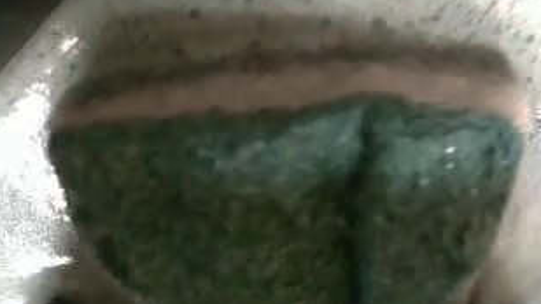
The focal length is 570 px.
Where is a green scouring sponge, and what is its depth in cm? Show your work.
Pixel: (288, 191)
Edge pixels: (91, 243), (491, 243)
Span in pixels = 491 - 91 = 400 px
Actual span ≈ 5.0 cm
Depth = focal length × actual span / span in pixels = 570 × 5.0 / 400 = 7.1 cm
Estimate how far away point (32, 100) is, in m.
0.07
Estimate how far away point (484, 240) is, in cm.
7.1
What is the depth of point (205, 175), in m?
0.07
